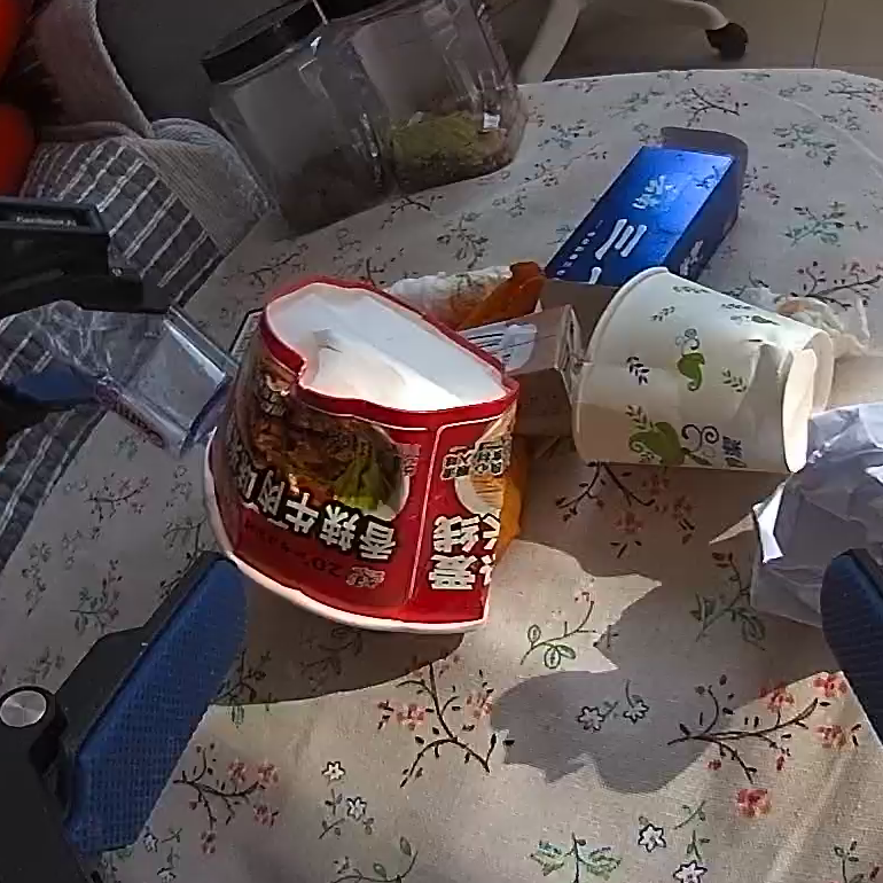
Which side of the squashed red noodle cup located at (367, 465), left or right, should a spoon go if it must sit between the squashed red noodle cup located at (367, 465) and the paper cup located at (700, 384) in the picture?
Right
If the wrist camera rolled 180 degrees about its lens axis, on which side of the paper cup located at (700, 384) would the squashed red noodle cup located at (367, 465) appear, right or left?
Right
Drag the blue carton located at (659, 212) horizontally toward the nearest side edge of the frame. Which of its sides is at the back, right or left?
Left
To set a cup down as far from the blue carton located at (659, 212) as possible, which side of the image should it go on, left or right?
Left
